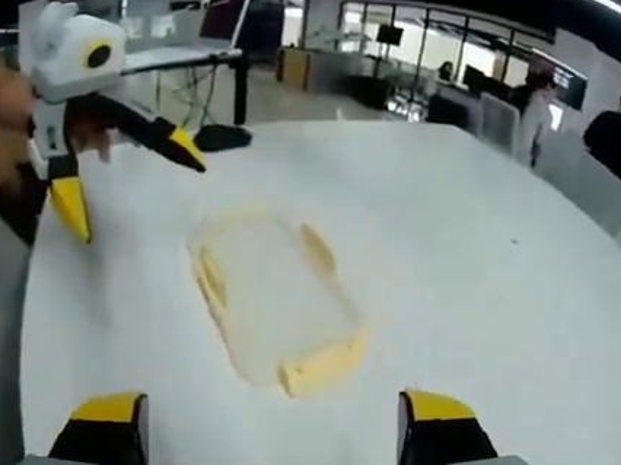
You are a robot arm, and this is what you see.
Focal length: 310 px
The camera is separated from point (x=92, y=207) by 12.0 inches.
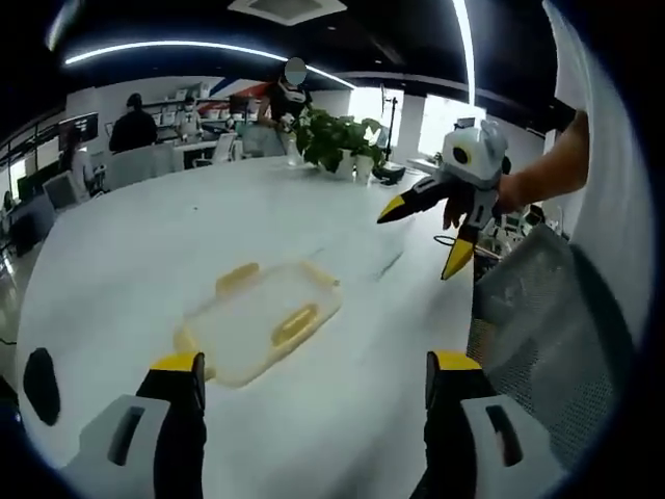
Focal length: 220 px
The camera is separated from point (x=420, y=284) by 12.4 inches.
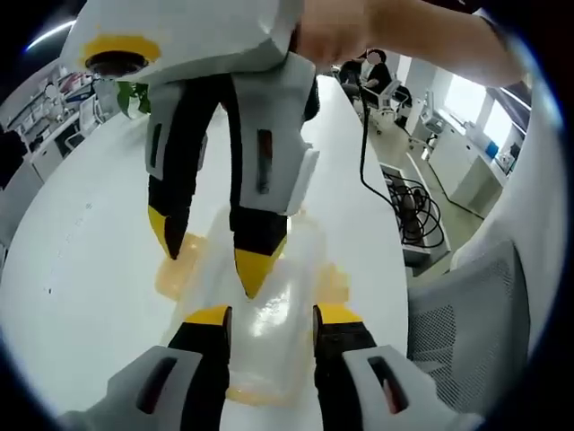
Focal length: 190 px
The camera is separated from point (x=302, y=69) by 2.0 inches.
